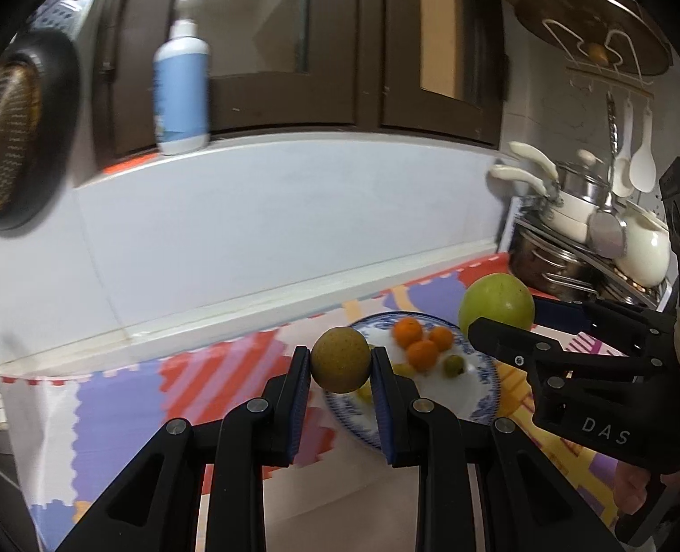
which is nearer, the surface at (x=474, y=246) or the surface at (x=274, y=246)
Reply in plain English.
Of the surface at (x=474, y=246) and the surface at (x=274, y=246), the one in front from the camera's view is the surface at (x=274, y=246).
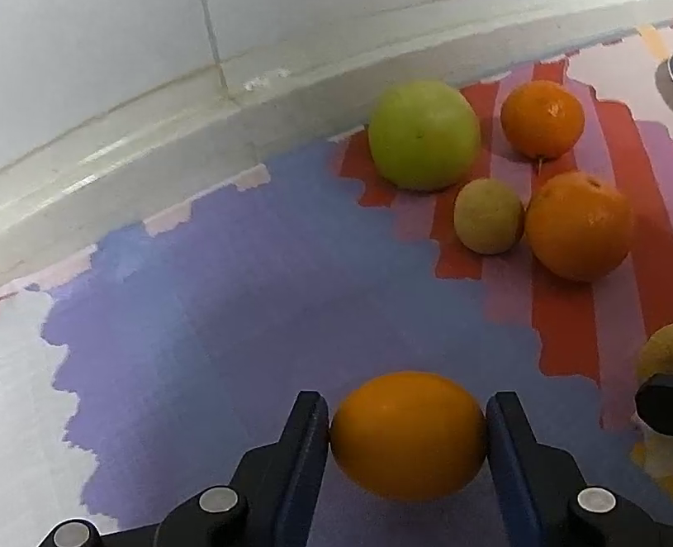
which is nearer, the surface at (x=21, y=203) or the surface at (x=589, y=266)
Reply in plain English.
Of the surface at (x=21, y=203) and the surface at (x=589, y=266), the one in front from the camera's view is the surface at (x=589, y=266).
